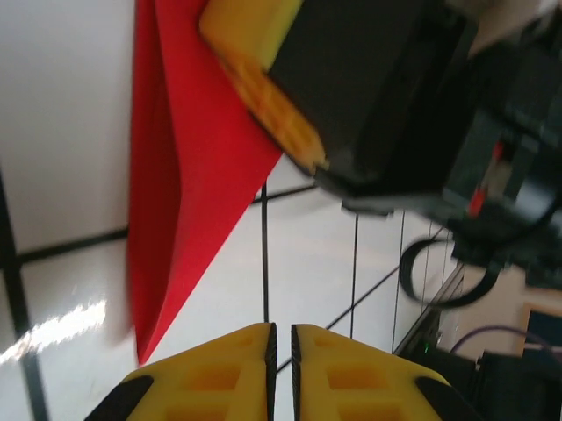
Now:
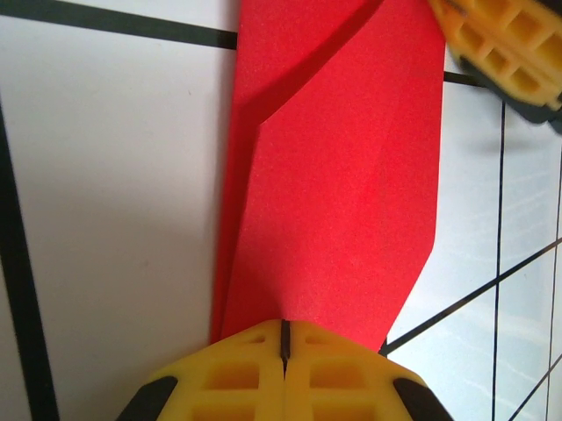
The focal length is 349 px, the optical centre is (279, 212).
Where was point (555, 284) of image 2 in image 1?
hidden
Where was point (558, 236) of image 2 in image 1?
hidden
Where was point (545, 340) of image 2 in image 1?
[397, 240]
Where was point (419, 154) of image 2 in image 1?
hidden
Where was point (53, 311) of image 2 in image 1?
out of view
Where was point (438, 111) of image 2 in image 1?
hidden
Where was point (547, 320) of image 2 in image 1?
[398, 224]
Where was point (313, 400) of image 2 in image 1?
on the gripper
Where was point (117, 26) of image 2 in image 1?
out of view
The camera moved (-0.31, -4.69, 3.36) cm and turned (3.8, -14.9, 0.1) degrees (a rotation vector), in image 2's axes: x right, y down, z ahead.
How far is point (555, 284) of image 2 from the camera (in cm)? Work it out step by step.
In image 1: hidden, so can't triangulate
Estimated depth ~ 25.1 cm
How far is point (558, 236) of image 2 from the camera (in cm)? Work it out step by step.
In image 1: hidden, so can't triangulate
Estimated depth ~ 24.6 cm
